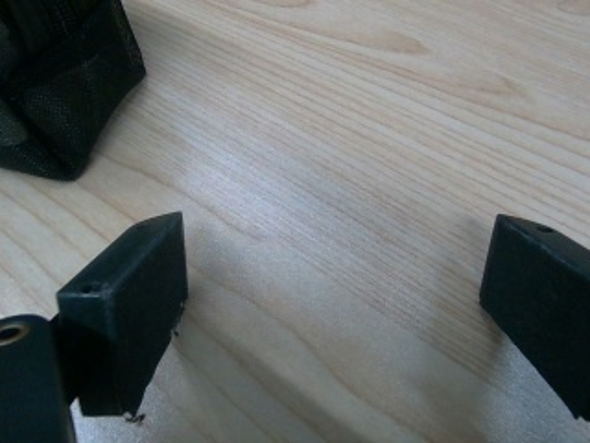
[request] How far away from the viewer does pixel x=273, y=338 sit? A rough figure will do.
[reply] 97mm
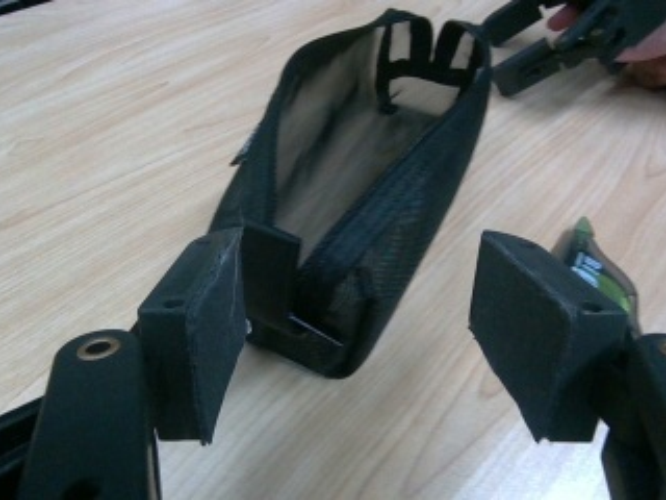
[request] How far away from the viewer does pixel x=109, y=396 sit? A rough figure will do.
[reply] 58mm
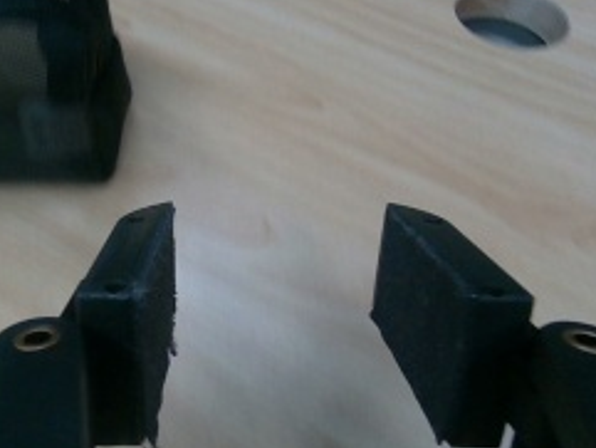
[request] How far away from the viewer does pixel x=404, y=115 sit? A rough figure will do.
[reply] 215mm
